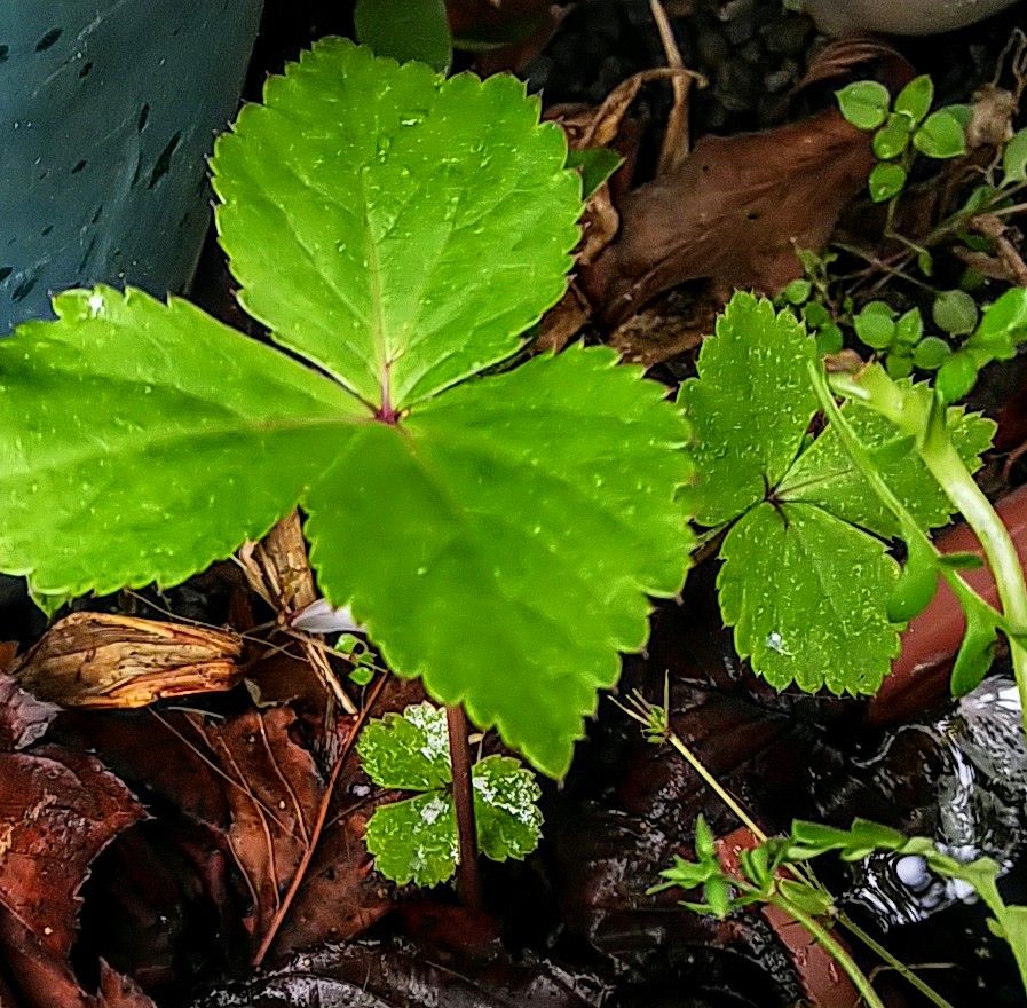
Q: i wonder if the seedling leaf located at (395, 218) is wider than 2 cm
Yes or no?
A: Yes.
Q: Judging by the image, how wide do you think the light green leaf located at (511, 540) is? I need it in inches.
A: 1.4 in, roughly.
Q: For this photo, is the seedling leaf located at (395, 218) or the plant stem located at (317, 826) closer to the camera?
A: The seedling leaf sits closer.
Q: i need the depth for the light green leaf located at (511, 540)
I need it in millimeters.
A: Looks like 184 mm.
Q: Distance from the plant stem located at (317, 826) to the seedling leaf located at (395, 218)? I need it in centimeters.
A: The distance is about 9.1 cm.
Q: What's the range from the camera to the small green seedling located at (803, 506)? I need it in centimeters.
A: The camera is 22.9 cm from the small green seedling located at (803, 506).
